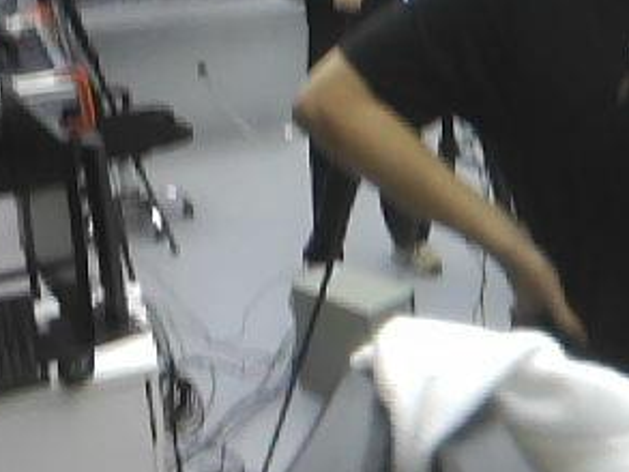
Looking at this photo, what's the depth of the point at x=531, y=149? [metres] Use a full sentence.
The distance from the camera to the point at x=531, y=149 comes out to 1.02 metres.
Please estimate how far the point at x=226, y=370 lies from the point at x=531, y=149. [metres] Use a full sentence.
Taking depth into account, the point at x=226, y=370 and the point at x=531, y=149 are 2.23 metres apart.
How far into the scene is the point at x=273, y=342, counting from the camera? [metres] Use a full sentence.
Measured from the camera, the point at x=273, y=342 is 3.28 metres away.
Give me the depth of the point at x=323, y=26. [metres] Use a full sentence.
The point at x=323, y=26 is at a depth of 3.13 metres.
